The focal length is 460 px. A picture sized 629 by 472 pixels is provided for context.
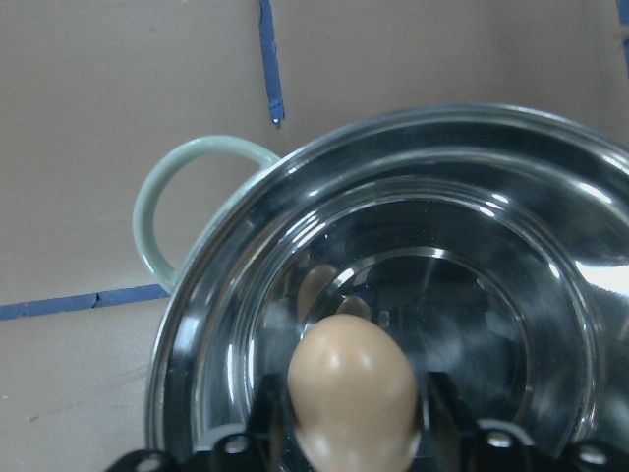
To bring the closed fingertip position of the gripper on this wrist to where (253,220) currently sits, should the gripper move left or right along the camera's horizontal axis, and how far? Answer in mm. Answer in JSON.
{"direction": "left", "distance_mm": 38}

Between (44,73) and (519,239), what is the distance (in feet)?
1.067

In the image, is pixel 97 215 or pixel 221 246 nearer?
pixel 221 246

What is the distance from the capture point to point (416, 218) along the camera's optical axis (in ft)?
0.810

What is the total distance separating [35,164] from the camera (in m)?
0.312

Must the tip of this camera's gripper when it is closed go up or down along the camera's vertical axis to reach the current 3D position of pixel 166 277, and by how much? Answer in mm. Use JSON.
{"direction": "up", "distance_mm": 41}

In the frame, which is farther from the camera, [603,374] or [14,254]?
[14,254]

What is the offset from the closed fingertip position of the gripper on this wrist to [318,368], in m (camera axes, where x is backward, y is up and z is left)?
(-0.003, 0.011, 0.012)

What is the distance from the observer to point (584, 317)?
242mm

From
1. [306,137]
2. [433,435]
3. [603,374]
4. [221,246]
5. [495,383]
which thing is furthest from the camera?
[306,137]

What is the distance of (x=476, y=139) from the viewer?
0.184 metres

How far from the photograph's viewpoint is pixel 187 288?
0.175m

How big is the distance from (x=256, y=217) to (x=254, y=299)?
55 millimetres

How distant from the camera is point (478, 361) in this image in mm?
263

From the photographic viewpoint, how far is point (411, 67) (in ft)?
1.004

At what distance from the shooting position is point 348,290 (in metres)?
0.264

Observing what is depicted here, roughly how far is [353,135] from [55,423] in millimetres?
285

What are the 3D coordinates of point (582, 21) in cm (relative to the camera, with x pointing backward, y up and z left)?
(-30.3, 14.5, -17.7)

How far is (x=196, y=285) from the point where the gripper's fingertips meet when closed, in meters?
0.073

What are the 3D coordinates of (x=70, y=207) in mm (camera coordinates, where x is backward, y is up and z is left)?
(-311, 20, 168)

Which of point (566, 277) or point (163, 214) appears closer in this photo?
point (566, 277)

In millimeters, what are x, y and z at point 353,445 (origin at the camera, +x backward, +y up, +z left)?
(-152, -69, -12)

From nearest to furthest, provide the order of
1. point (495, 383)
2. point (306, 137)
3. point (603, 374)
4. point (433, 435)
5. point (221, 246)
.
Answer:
point (433, 435)
point (221, 246)
point (603, 374)
point (495, 383)
point (306, 137)

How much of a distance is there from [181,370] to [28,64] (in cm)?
26.3

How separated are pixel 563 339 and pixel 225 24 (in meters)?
0.289

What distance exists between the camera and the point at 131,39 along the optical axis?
312 millimetres

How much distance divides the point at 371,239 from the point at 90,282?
0.635 feet
